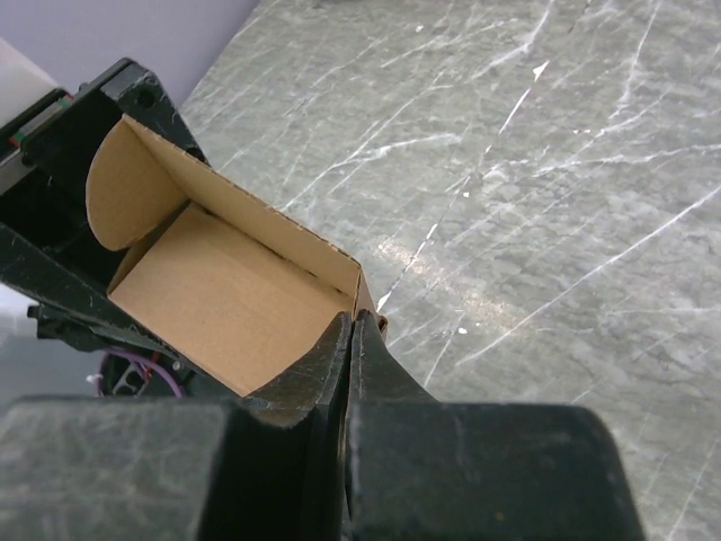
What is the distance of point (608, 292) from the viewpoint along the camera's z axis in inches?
14.72

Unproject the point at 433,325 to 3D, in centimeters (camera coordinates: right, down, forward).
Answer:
(6.2, 5.5, 42.5)

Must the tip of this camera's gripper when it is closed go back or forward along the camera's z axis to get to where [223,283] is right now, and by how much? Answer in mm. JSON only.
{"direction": "forward", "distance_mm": 42}

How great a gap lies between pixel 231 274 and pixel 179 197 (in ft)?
0.14

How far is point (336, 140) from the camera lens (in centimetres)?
55.6

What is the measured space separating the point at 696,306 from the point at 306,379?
374 millimetres

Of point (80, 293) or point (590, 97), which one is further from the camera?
point (590, 97)

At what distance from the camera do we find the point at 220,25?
2.437 ft

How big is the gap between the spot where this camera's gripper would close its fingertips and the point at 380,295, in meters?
0.31

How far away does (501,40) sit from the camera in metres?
0.51

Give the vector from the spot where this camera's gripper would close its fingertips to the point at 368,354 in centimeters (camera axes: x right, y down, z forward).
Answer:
(0.5, 0.2, -4.6)

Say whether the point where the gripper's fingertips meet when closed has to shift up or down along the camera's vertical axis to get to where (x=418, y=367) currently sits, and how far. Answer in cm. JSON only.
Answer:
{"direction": "down", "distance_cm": 7.5}

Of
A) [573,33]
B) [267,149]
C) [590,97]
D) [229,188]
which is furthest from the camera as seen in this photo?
[267,149]

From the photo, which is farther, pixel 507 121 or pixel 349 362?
pixel 507 121

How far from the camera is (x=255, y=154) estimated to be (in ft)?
1.99

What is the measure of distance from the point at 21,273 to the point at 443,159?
39.6 cm

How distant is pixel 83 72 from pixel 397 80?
17.92 inches

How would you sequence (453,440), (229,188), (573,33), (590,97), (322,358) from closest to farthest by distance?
(453,440)
(322,358)
(229,188)
(590,97)
(573,33)

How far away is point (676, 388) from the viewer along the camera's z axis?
333 millimetres

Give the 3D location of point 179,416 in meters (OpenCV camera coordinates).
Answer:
(-0.014, 0.011, 0.033)

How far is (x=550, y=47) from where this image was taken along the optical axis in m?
0.48

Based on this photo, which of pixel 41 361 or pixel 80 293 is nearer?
pixel 80 293

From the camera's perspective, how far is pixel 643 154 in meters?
0.40

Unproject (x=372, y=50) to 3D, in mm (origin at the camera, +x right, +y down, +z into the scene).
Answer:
(5, -290, 586)

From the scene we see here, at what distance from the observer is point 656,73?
1.388ft

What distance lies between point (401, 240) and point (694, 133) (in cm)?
28.3

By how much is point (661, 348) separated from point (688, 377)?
0.085 ft
